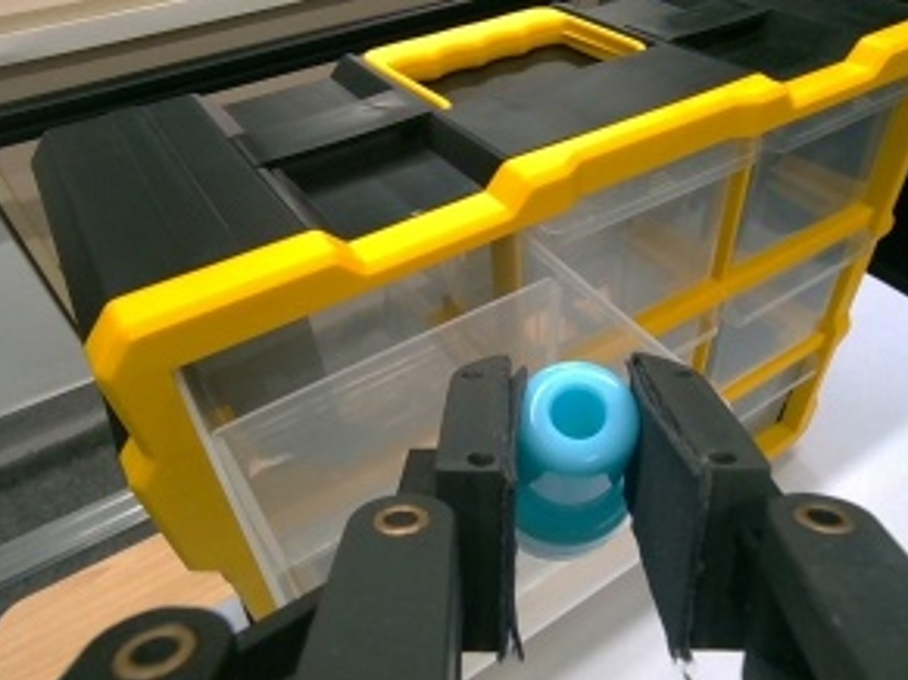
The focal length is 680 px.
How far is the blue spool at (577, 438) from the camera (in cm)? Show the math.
Real span ≈ 2.9 cm
Edges: (573, 558), (581, 361)
Apparent span = √((581 − 573)² + (558 − 361)²) = 197 px
Distance from the camera = focal length × real span / apparent span = 680 × 2.9 / 197 = 10.0 cm
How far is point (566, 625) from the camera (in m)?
0.435
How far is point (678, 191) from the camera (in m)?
0.263
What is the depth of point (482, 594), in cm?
7.8
